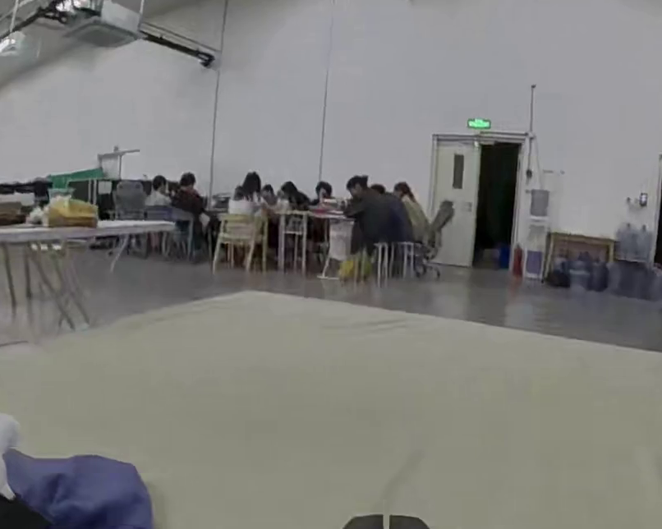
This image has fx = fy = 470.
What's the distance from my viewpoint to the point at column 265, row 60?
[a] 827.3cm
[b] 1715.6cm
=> a
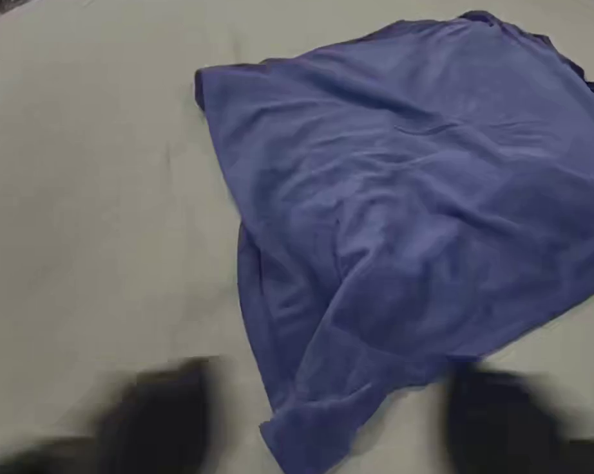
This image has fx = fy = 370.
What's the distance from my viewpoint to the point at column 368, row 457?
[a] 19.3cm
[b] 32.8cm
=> a
